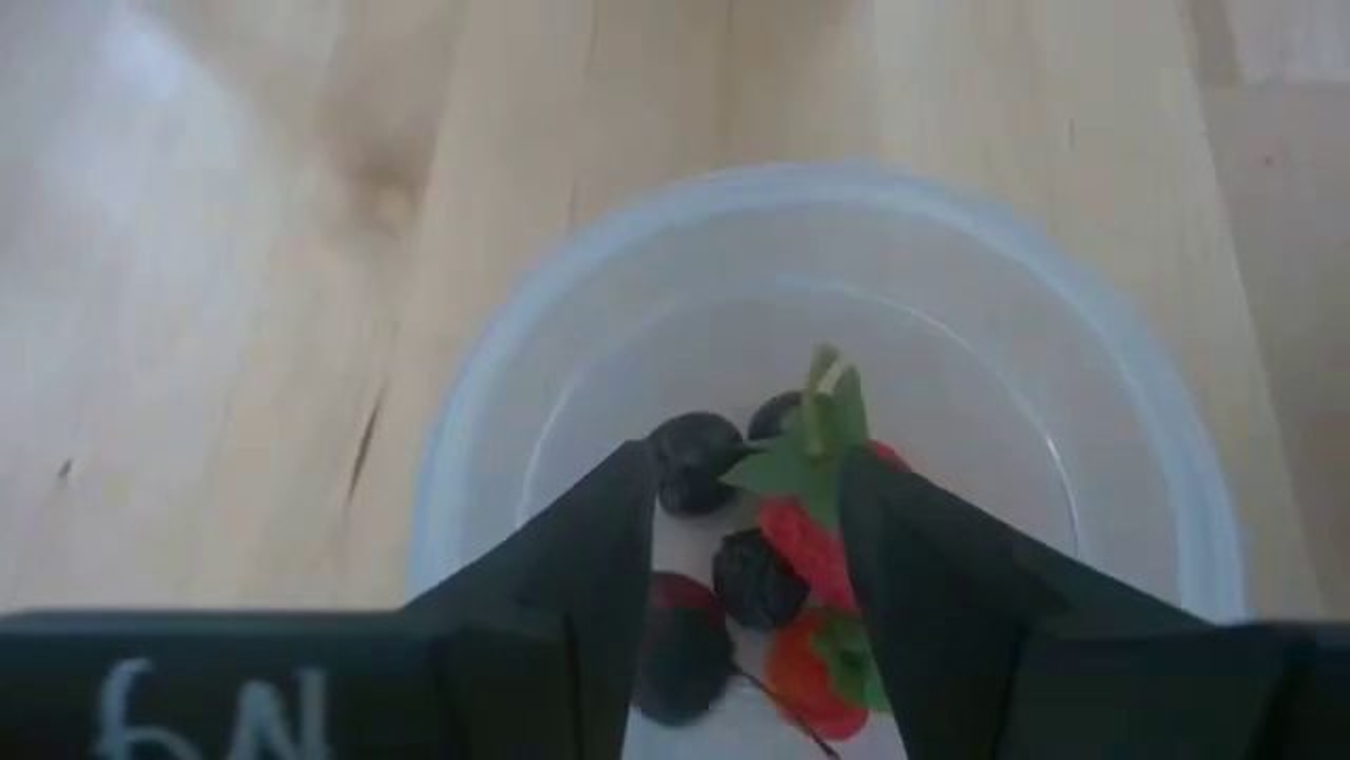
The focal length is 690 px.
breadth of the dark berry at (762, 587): 0.019 metres
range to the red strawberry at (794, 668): 0.138 metres
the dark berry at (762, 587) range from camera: 0.135 metres
